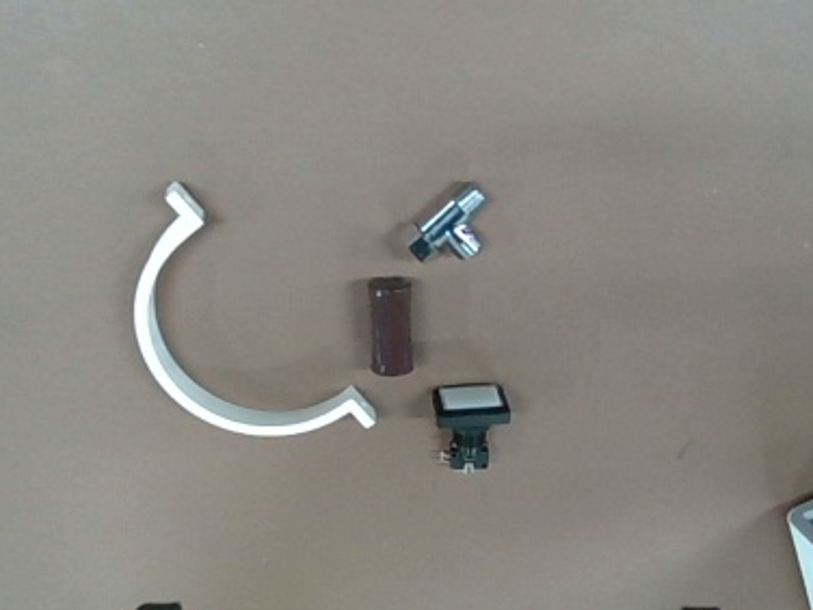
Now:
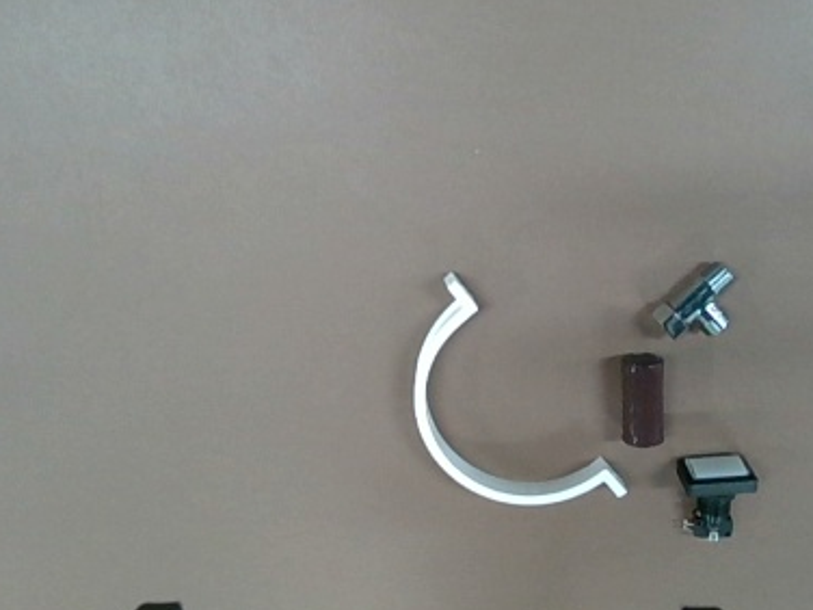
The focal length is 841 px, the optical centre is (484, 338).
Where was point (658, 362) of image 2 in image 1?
[405, 287]
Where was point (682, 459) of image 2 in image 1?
[436, 389]
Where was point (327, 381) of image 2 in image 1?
[38, 300]
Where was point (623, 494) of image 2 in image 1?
[372, 425]
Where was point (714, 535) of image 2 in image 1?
[469, 467]
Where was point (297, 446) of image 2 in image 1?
[7, 371]
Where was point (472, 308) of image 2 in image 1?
[198, 222]
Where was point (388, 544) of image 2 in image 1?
[120, 477]
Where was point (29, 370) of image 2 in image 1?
out of view
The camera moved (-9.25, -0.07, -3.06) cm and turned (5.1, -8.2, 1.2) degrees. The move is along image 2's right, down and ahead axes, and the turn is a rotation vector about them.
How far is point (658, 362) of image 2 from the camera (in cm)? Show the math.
Same point in image 1: (405, 287)
Lens distortion: small
With the camera's turn undone = (405, 287) rotated by (-5.1, 8.2, -1.2) degrees = (525, 362)
Disparity in x = 525 - 658 = -133 px
Pixels from centre = 525 - 484 = 41 px
Depth = (focal length * move right - pixels from centre * move ahead) / disparity = (841 * (-9.25) - 41 * (-3.06)) / (-133) = (-7779.25 - (-125.46)) / (-133) = -7653.79 / (-133) = 57.5 cm
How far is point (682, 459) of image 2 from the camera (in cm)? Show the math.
Same point in image 1: (436, 389)
Lens distortion: small
With the camera's turn undone = (436, 389) rotated by (-5.1, 8.2, -1.2) degrees = (559, 465)
Disparity in x = 559 - 682 = -123 px
Pixels from centre = 559 - 484 = 75 px
Depth = (focal length * move right - pixels from centre * move ahead) / disparity = (841 * (-9.25) - 75 * (-3.06)) / (-123) = (-7779.25 - (-229.5)) / (-123) = -7549.75 / (-123) = 61.4 cm
